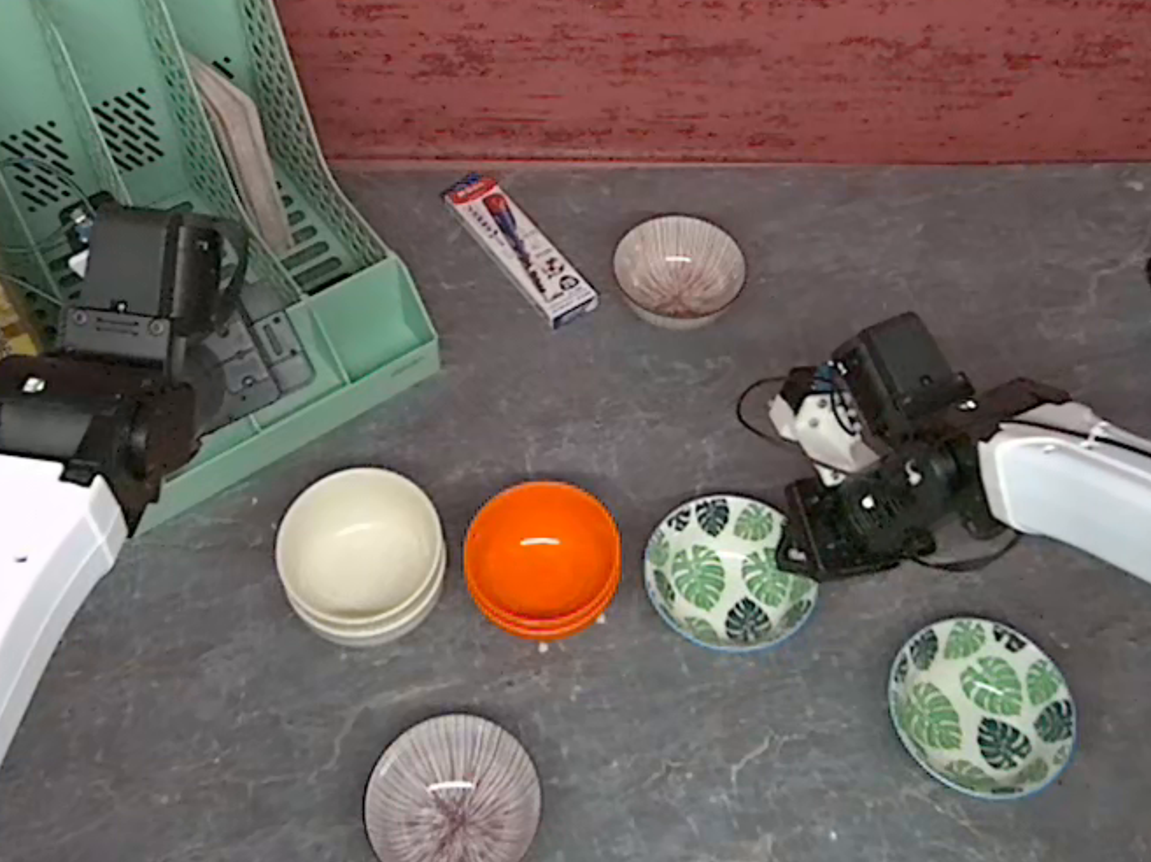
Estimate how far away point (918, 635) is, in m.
0.879
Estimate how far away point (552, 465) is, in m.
1.021
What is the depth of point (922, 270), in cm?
116.4
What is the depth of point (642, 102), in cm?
121.7
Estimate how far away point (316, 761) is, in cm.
87.5
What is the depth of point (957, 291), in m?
1.148
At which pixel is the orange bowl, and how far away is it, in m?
(540, 561), 0.928 m
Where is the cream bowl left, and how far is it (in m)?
(363, 549), 0.927 m
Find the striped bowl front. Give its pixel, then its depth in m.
(452, 803), 0.843 m
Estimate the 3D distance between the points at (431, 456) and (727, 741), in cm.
32.3
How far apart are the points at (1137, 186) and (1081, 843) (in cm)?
63.8
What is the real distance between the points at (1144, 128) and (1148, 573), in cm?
76.5
